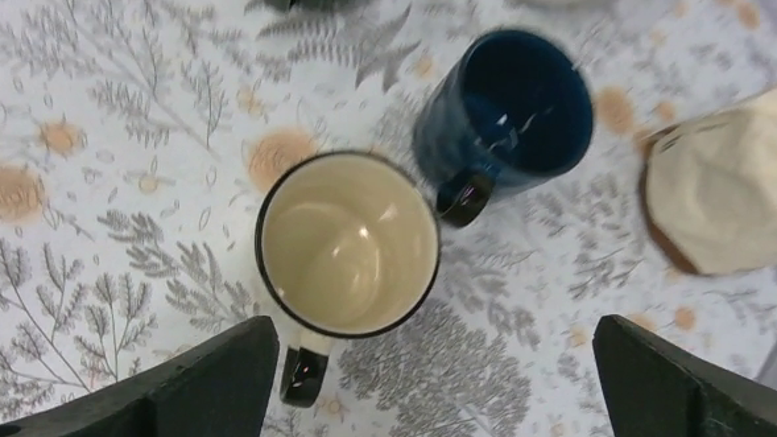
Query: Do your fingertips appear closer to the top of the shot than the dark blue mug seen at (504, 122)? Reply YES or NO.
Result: NO
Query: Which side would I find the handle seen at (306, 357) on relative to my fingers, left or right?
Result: left
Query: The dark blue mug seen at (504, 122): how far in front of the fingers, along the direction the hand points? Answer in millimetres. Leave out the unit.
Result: 241
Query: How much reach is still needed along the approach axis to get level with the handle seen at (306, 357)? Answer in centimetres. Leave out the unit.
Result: 5.0
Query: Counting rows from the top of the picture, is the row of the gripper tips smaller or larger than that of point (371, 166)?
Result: larger
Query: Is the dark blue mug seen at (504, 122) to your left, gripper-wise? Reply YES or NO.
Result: NO
